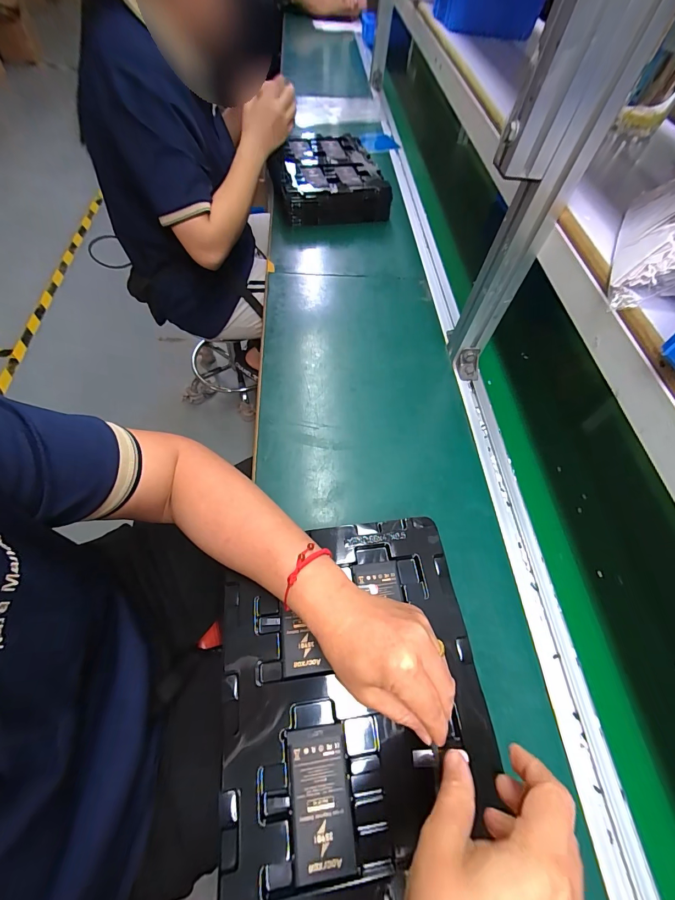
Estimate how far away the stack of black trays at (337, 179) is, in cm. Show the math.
Edges: (272, 186), (390, 186)
Actual size ≈ 26.3 cm
Size in the image = 390 − 272 = 118 px
Focal length ≈ 360 px
Depth = focal length × actual size / size in the image = 360 × 26.3 / 118 = 80.2 cm
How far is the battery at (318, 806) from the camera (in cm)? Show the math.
Edges: (313, 727), (328, 883)
Actual size ≈ 11.9 cm
Size in the image = √((328 − 313)² + (883 − 727)²) = 157 px
Depth = focal length × actual size / size in the image = 360 × 11.9 / 157 = 27.3 cm
